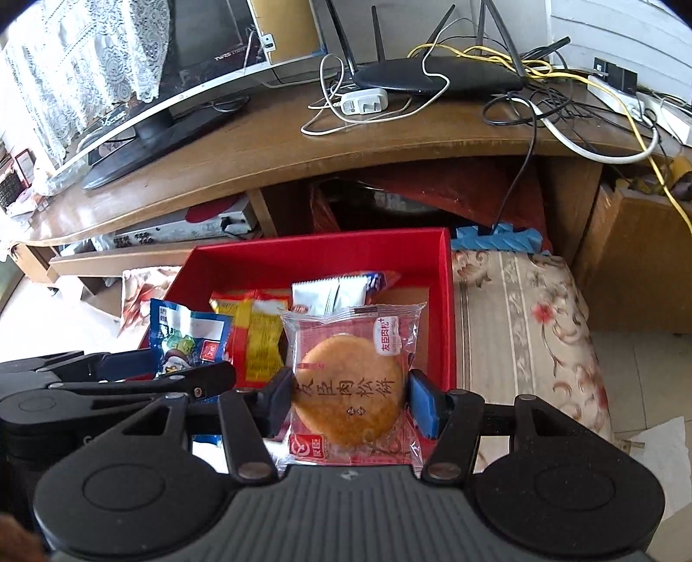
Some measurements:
Of the spot at (x=332, y=459) and the spot at (x=203, y=164), which has the smaller depth? Tell me briefly.
The closer one is the spot at (x=332, y=459).

how far is it the spot at (x=193, y=179) to the spot at (x=394, y=393)
Tell me briefly.
It's about 34.4 centimeters.

Can you tell if the spot at (x=193, y=179) is closer to the camera than the spot at (x=220, y=225)? Reply YES or NO.
YES

What distance separates the spot at (x=413, y=64) from the camera? Tell me briefly.
Maybe 36.5 centimeters.

Tell me the distance from the viewpoint to the spot at (x=394, y=393). Tell me briefly.
Close to 12.7 centimeters.

How far into the scene is the spot at (x=542, y=264), counting from the camera? Tell me briefly.
28.9 centimeters from the camera.

